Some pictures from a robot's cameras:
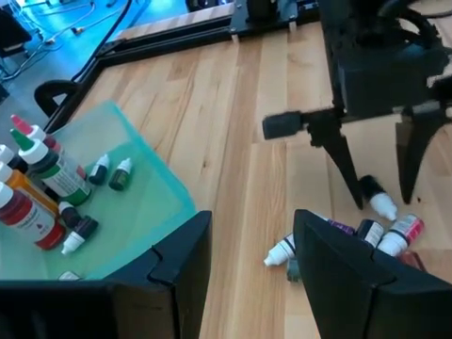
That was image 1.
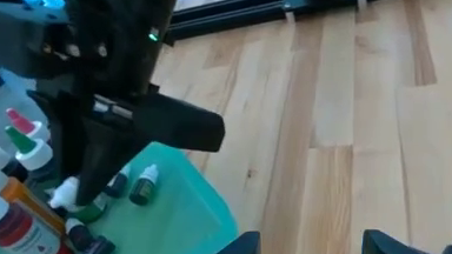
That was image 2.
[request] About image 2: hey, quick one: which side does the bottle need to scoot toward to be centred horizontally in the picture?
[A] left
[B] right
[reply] B
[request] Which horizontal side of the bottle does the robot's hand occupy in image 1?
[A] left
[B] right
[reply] B
